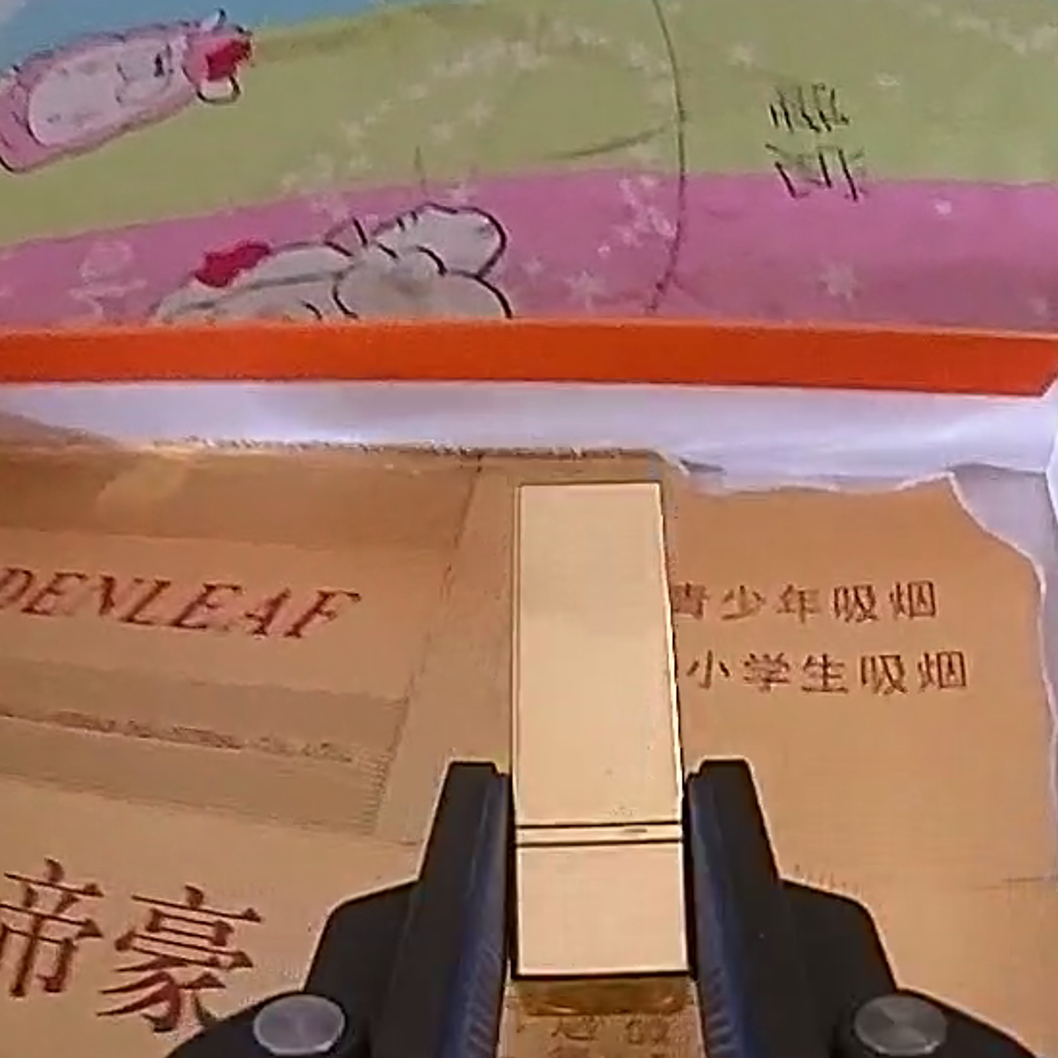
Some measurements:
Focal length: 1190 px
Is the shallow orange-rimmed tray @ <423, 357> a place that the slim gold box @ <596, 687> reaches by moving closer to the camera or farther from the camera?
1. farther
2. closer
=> 1.
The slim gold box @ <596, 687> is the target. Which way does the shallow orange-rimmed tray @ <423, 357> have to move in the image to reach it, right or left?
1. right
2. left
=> 1.
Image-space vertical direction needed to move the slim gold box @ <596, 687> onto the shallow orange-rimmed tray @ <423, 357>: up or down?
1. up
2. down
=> 1.
